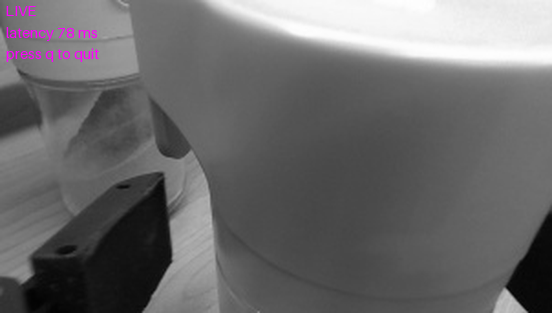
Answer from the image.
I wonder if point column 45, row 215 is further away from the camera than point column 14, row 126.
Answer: no
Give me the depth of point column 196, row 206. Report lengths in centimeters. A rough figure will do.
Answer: Its depth is about 18 cm.
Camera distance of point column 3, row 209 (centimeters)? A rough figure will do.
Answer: Close to 17 cm.
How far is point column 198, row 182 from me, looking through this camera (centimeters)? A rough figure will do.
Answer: 19 cm, roughly.
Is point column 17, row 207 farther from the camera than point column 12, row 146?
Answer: no
